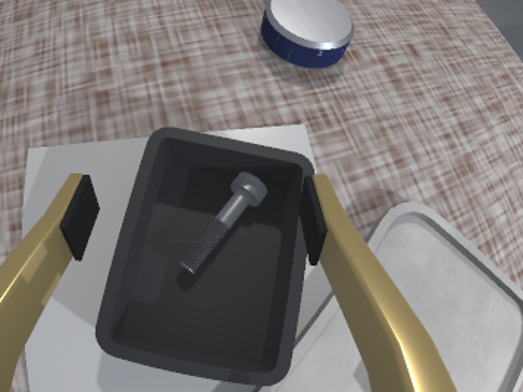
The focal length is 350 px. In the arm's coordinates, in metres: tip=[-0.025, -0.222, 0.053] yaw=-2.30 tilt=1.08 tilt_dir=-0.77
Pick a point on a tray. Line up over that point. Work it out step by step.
Tray: at (231, 280)
Spot straight below the gripper: (194, 250)
Gap right in the image ≈ 0.023 m
Gap up in the image ≈ -0.017 m
Image right, in the arm's axes = (cos(yaw), sin(yaw)) = (cos(-2.30), sin(-2.30)) = (-0.666, -0.746)
Image up, in the arm's axes = (-sin(yaw), cos(yaw)) = (0.746, -0.666)
Move = gap right · image right + gap up · image up = 0.023 · (-0.666, -0.746) + (-0.017) · (0.746, -0.666) = (-0.028, -0.006) m
New position = tip + move = (-0.025, -0.222) + (-0.028, -0.006) = (-0.053, -0.228) m
Length of the move = √((-0.028)² + (-0.006)²) = 0.029 m
Lined up before moving (within 0.02 m)? 0.029 ≥ 0.02, so no
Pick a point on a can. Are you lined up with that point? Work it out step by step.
Can: at (306, 27)
Spot straight below the gripper: (194, 250)
Gap right in the image ≈ 0.087 m
Gap up in the image ≈ 0.184 m
Image right, in the arm's axes = (cos(yaw), sin(yaw)) = (cos(-2.30), sin(-2.30)) = (-0.666, -0.746)
Image up, in the arm's axes = (-sin(yaw), cos(yaw)) = (0.746, -0.666)
Move = gap right · image right + gap up · image up = 0.087 · (-0.666, -0.746) + 0.184 · (0.746, -0.666) = (0.079, -0.187) m
New position = tip + move = (-0.025, -0.222) + (0.079, -0.187) = (0.054, -0.409) m
Length of the move = √(0.079² + (-0.187)²) = 0.203 m
Lined up (within 0.02 m)? 0.203 ≥ 0.02, so no
